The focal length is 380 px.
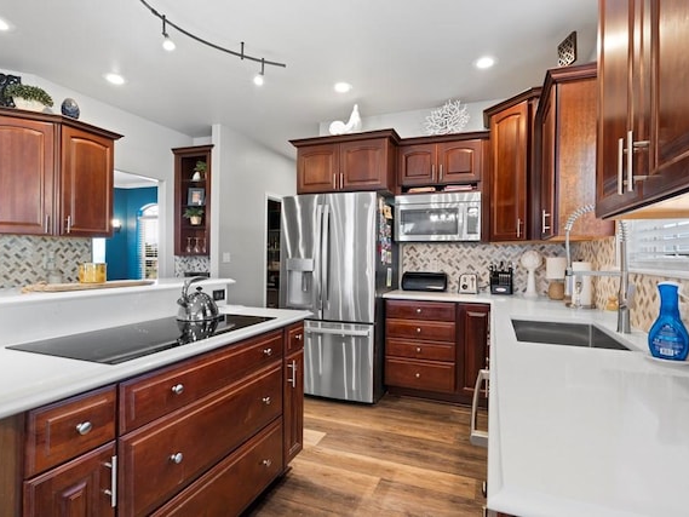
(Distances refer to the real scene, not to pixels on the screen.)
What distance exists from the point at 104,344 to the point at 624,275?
215 centimetres

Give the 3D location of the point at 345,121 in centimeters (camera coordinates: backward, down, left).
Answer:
(-417, -150, -2)

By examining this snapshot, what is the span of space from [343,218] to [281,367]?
1.67 meters

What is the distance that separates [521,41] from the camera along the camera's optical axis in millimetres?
2592

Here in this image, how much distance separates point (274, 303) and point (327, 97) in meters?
3.12

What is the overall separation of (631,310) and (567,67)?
136 cm

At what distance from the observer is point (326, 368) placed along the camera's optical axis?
3436 mm

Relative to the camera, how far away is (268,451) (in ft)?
6.39

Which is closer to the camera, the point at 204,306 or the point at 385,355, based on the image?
the point at 204,306

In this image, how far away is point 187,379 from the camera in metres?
1.43

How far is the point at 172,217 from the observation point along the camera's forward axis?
466cm

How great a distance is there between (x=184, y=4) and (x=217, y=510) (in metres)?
2.69

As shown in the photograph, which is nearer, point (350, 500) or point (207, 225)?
point (350, 500)

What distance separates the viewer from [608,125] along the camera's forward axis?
1.08 metres

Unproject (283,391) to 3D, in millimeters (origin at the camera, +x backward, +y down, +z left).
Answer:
(-2070, 724, 328)

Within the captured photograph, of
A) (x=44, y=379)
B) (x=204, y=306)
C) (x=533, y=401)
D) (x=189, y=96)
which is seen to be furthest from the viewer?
(x=189, y=96)

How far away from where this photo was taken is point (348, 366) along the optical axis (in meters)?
3.36

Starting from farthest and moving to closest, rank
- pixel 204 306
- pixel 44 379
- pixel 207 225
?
pixel 207 225 → pixel 204 306 → pixel 44 379

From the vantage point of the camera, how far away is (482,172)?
3.36 metres

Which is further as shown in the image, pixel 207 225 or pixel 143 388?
pixel 207 225

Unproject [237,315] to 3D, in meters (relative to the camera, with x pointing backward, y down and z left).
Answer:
(-2.19, 0.33, 0.61)

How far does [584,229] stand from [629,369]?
44.9 inches

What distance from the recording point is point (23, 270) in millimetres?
3288
